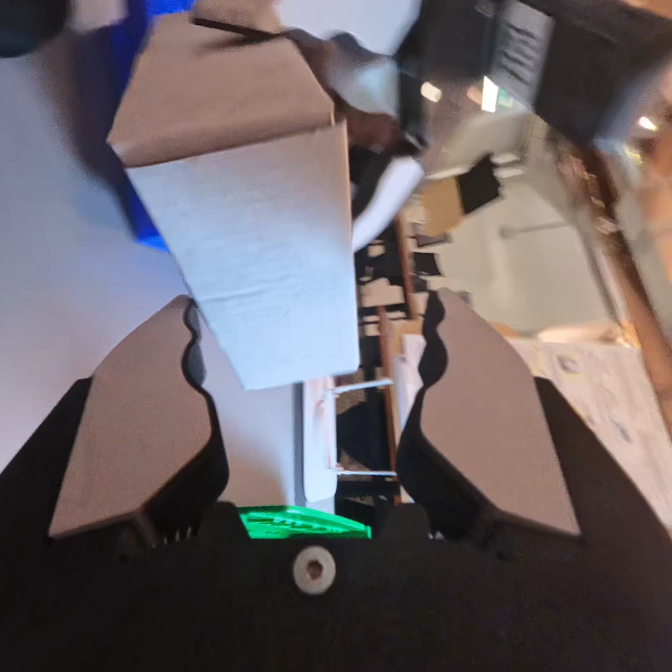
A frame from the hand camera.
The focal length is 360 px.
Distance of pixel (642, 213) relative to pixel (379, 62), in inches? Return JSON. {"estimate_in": 151.4}
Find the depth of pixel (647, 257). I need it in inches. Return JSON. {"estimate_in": 120.0}
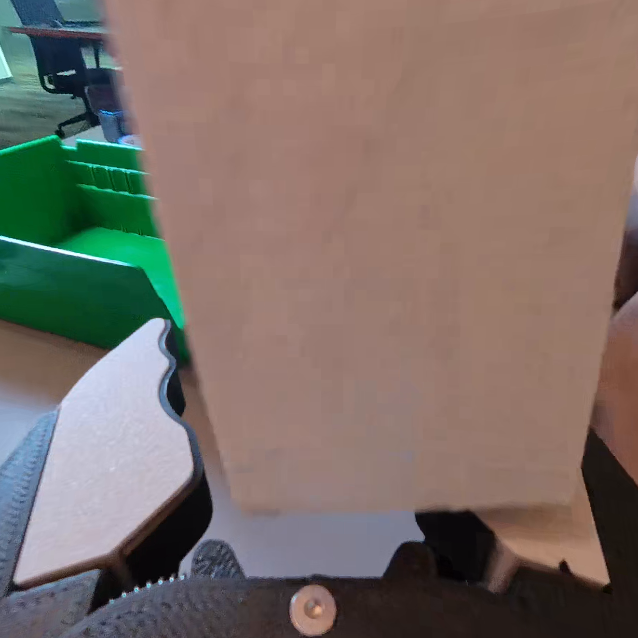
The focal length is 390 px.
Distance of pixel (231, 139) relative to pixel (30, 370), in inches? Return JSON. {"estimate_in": 13.9}
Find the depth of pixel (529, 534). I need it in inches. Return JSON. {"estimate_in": 2.4}
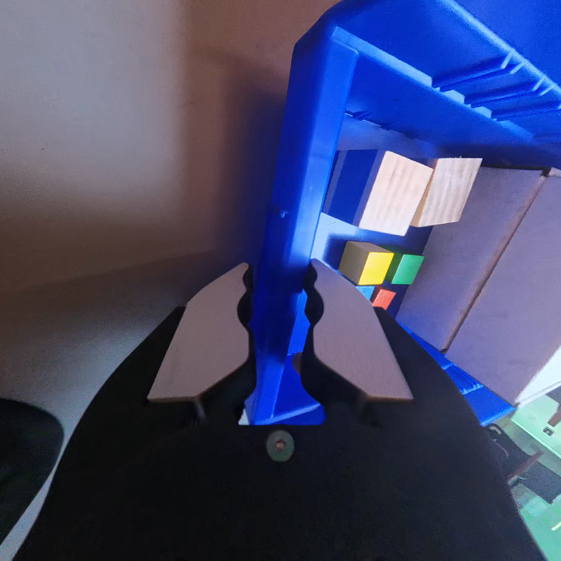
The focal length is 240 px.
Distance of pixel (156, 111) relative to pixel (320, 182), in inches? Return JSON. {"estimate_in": 3.2}
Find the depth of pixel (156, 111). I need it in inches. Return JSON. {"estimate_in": 4.2}
